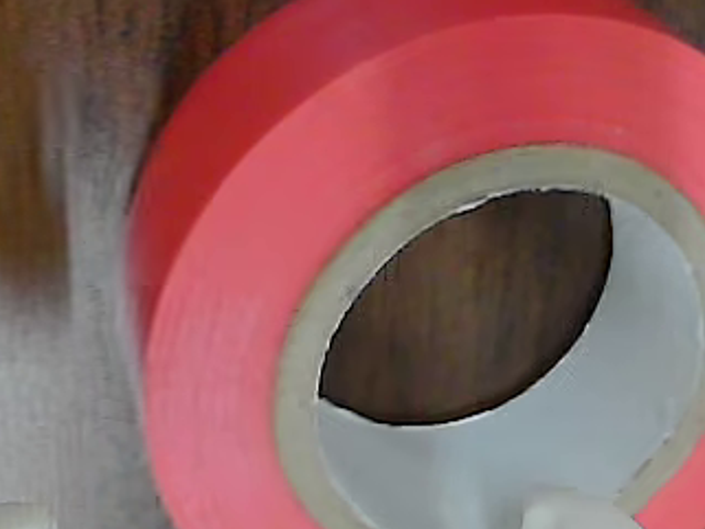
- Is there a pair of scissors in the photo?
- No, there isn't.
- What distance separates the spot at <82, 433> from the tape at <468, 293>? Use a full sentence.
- A straight line from the spot at <82, 433> to the tape at <468, 293> would be 6.2 cm long.
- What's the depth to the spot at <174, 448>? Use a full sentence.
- The estimated depth of the spot at <174, 448> from the camera is 11.4 cm.
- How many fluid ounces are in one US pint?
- 16 US fluid ounces
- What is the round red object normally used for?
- Sticking or wrapping things
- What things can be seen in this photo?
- A roll of red tape on a dark brown wood-look surface, a blurry grey patch at the left, and pale pieces at the bottom edge.
